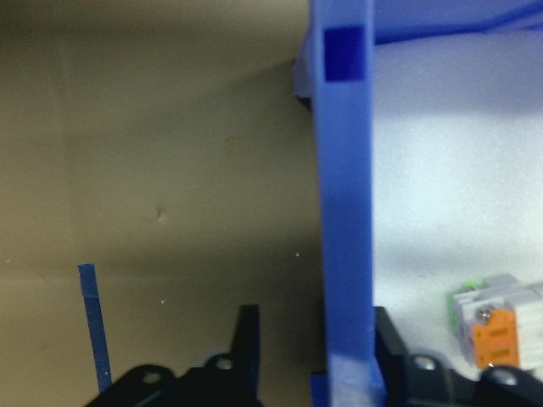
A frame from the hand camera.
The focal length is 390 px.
[INFO] the spot at pixel [125, 189] vs the spot at pixel [471, 24] closest: The spot at pixel [471, 24]
[INFO] lens-to-spot at pixel [189, 249] distance: 23.1 cm
[INFO] spatial distance the spot at pixel [232, 24] to the spot at pixel [471, 24]: 11.1 cm
[INFO] the spot at pixel [33, 313]/the spot at pixel [421, 294] farther from lens: The spot at pixel [33, 313]
